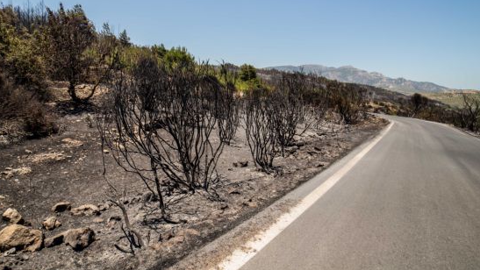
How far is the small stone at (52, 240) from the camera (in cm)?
259.5
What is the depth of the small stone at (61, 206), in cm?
355.3
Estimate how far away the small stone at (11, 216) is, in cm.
324.0
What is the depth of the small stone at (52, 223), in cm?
310.7
